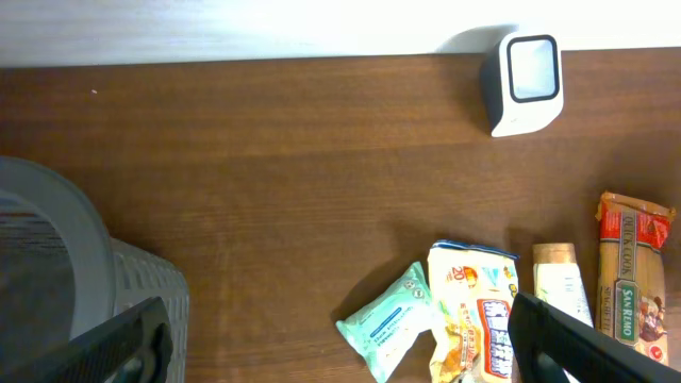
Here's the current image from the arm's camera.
Find the left/right offset of the teal packet relative to the tips of the gripper. (in centimeters) A rough figure will do. Answer in a sentence.
To be in line with the teal packet, the fingertips should slide 5 centimeters right.
In image space from the wrist cam, does the gripper go up or down toward the teal packet? Answer in a sentence.
To face the teal packet head-on, the arm should shift in its camera frame down.
Determine the axial distance between the fingertips and the teal packet. (in centimeters) A rough figure will do. Answer in a sentence.
Along where the gripper points, the separation between its tips and the teal packet is 23 centimeters.
